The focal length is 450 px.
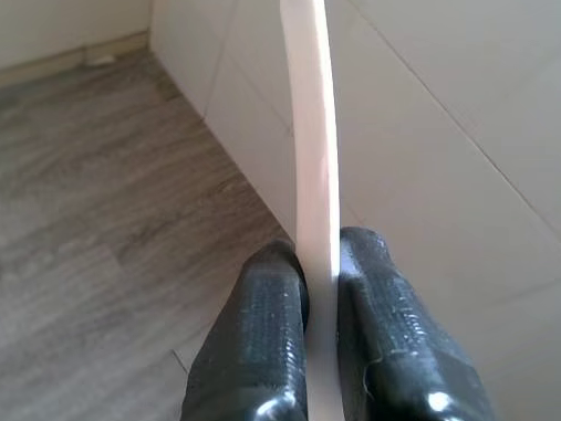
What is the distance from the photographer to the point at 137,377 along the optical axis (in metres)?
0.687

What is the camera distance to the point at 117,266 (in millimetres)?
772

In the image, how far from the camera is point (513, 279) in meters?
0.536

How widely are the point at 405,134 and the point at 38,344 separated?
0.619 metres

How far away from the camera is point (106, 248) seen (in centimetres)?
78.4

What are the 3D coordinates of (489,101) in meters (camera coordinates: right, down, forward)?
(0.217, -0.114, 0.468)

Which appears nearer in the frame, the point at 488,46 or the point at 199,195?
the point at 488,46

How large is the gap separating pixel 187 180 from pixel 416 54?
52.1cm

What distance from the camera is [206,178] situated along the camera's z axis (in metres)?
0.901

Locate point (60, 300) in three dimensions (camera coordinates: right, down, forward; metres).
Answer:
(-0.358, 0.145, 0.705)

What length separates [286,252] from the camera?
8.1 cm

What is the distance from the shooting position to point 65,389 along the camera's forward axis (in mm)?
648

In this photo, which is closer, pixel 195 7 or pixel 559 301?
pixel 559 301

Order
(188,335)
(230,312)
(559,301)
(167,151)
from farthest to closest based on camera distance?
(167,151), (188,335), (559,301), (230,312)

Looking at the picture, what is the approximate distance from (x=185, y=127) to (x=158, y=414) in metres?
0.559

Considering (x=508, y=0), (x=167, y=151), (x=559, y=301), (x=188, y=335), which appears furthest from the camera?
(x=167, y=151)

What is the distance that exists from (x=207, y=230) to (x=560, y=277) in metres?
0.581

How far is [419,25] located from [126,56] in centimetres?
69.3

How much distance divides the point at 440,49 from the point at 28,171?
72.3 cm

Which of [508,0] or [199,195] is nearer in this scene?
[508,0]

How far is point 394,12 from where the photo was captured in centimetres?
51.1

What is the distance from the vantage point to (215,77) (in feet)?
2.854

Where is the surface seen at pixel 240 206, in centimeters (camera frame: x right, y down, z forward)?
(-8.3, -0.9, 89.9)
